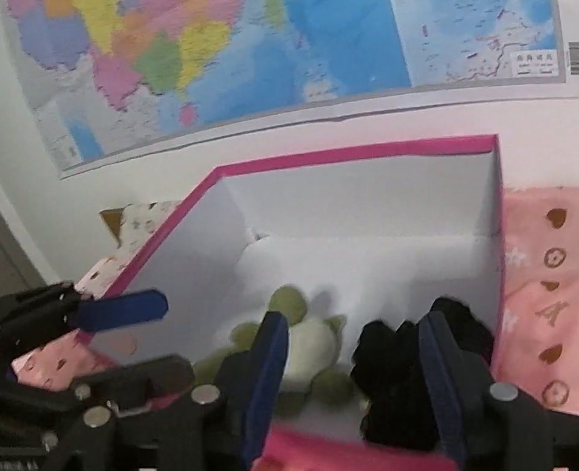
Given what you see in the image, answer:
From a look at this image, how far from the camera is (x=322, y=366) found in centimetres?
25.9

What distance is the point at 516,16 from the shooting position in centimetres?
20.8

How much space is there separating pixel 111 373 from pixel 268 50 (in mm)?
309

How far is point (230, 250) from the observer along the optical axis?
1.401ft

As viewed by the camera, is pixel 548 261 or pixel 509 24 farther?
pixel 548 261

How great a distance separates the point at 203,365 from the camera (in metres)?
0.253

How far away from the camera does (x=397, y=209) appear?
13.34 inches

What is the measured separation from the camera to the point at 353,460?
137 millimetres

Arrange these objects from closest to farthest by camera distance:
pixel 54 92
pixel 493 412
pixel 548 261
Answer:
pixel 493 412 → pixel 548 261 → pixel 54 92

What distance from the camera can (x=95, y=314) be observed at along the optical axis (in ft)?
0.609

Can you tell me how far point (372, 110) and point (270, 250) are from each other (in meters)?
0.194

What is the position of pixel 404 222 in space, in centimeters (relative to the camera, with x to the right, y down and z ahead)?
(11.0, -1.2, 34.6)

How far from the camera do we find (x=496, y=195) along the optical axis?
279 mm

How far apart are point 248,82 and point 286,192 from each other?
0.123 meters

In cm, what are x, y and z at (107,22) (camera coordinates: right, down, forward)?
(-26.1, -28.1, 40.6)

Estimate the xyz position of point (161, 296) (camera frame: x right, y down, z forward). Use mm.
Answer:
(-73, 34, 201)

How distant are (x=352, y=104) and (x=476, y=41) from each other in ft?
0.418

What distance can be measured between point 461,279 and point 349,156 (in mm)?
146

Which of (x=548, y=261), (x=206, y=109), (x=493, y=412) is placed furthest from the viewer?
(x=206, y=109)

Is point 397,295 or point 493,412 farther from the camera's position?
point 397,295

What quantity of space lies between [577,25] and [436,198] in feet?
0.645

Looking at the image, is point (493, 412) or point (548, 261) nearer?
point (493, 412)

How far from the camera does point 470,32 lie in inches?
9.27
